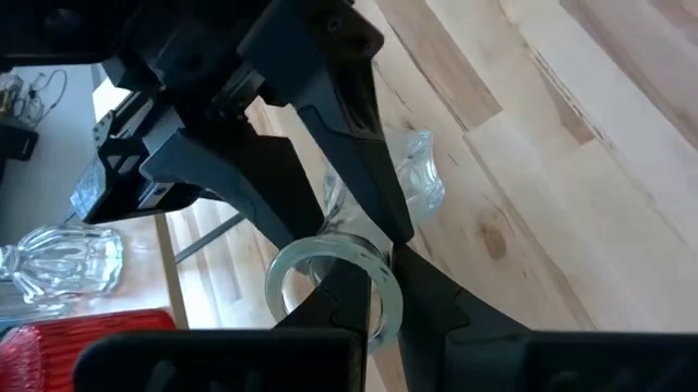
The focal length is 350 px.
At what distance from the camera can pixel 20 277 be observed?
0.887 feet

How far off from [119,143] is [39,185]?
11.329 feet

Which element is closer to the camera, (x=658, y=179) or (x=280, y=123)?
(x=658, y=179)

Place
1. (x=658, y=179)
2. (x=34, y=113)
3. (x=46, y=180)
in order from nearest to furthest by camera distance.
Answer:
(x=658, y=179)
(x=46, y=180)
(x=34, y=113)

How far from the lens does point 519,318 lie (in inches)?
11.51

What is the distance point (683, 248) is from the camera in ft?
0.82

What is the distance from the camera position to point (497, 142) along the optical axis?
0.32 meters

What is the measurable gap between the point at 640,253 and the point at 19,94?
437.3 cm

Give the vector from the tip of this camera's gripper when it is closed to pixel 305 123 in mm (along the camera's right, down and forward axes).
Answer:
(-25, -43, 3)

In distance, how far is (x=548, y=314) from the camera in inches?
11.16

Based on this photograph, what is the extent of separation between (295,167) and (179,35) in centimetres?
6.3

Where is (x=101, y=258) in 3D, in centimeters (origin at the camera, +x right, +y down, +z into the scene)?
(-21.6, 5.2, 30.3)

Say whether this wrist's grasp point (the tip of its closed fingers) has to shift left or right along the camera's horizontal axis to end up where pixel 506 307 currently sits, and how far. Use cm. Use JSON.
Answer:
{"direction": "right", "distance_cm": 12.2}

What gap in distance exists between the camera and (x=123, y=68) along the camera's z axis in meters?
0.13

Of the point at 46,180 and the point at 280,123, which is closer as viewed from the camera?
the point at 280,123

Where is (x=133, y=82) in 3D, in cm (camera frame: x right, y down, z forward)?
(-8.3, -4.4, 13.3)

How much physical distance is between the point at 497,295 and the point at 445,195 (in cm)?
10.0

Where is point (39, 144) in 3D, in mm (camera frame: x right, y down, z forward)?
(-2506, -441, 2811)

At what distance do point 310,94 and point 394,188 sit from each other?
41mm

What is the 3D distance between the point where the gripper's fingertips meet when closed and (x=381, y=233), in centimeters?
0.9

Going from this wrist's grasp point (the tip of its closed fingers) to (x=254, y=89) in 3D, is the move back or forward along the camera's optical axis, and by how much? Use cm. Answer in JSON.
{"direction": "forward", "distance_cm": 3.1}

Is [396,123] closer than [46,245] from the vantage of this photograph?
No

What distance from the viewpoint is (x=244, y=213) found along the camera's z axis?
0.422ft

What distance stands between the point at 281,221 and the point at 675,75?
328 mm

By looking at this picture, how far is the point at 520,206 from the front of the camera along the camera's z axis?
0.31m

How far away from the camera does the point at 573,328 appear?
27.4 centimetres

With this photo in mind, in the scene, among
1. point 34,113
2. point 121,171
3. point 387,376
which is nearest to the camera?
point 121,171
